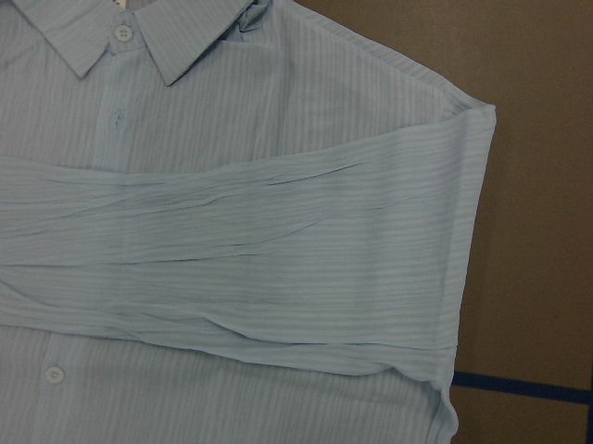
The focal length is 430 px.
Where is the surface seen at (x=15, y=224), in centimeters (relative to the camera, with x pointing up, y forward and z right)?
(-0.3, 31.1, -20.5)

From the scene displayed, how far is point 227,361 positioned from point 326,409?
76mm

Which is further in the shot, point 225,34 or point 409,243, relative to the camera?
point 225,34

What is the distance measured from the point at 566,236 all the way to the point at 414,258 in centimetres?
11.3

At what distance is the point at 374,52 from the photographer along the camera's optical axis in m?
0.324

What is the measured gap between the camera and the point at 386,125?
318 mm

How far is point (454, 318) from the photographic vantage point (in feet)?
0.946

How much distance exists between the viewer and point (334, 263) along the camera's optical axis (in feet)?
1.002

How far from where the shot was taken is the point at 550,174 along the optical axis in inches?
12.35

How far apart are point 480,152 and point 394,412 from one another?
0.624 ft

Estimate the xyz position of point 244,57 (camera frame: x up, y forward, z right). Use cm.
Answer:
(12.3, 32.4, -4.0)

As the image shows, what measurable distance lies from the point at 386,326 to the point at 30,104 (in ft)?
1.020

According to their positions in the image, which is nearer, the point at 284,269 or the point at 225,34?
the point at 284,269

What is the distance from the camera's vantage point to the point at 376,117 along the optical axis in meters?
0.318

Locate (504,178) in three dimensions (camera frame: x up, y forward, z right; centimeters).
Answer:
(3.1, 31.4, 15.2)

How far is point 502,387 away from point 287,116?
24.7cm

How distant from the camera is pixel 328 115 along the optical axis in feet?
1.051

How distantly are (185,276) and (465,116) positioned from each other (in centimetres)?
23.0

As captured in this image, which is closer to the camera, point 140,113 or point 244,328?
point 244,328

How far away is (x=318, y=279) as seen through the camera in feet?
0.997

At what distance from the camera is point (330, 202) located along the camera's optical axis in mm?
312
